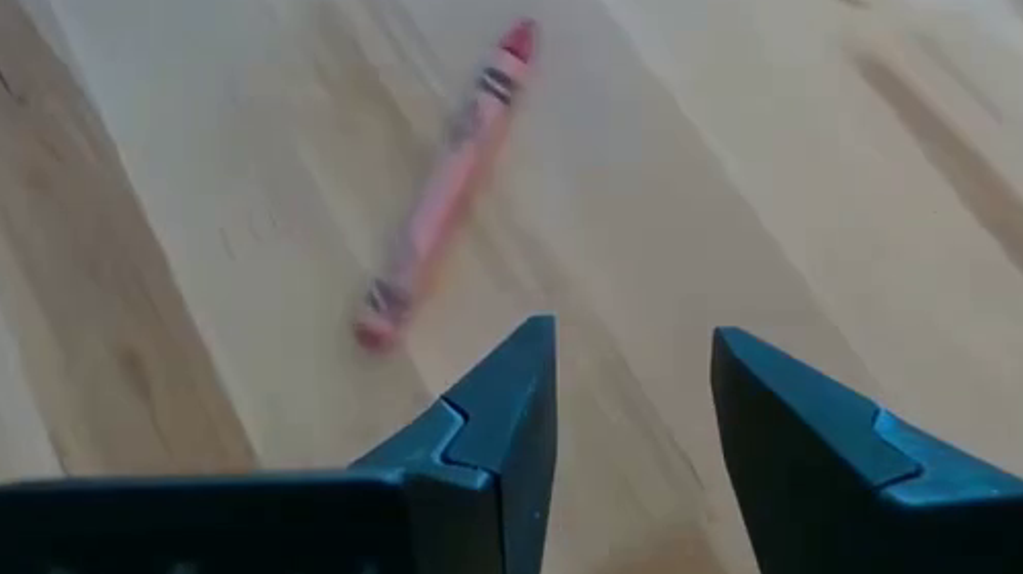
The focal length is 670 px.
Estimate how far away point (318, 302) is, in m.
0.167
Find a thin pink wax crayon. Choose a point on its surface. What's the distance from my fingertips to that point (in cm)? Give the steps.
Where the fingertips would meet: at (652, 349), depth: about 10.9 cm
Thin pink wax crayon: at (445, 181), depth: about 17.2 cm
Ahead = object depth - fingertip depth = 17.2 - 10.9 = 6.3 cm
Right of the fingertips: about -4.7 cm
Down from the fingertips: about -3.3 cm
Straight-line distance = sqrt(ahead^2 + right^2 + down^2) = sqrt(6.3^2 + (-4.7)^2 + (-3.3)^2) = 8.5 cm
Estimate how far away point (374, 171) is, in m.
0.174
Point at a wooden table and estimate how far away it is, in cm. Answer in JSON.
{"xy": [905, 134], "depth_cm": 16.6}
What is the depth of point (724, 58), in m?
0.174
